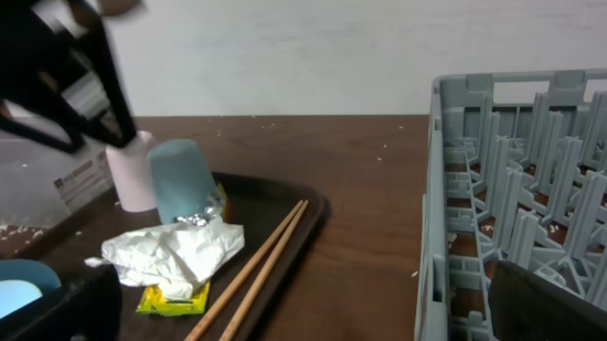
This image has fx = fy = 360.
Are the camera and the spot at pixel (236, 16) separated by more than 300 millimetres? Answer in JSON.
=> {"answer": true}
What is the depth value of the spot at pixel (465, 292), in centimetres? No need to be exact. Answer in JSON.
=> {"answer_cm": 28}
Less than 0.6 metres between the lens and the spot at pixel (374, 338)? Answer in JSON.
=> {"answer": true}
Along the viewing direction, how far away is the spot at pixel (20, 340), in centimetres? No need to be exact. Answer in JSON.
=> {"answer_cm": 6}
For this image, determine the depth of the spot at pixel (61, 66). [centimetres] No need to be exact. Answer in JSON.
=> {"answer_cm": 19}
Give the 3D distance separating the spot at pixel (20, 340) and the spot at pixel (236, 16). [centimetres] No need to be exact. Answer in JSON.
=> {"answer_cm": 62}
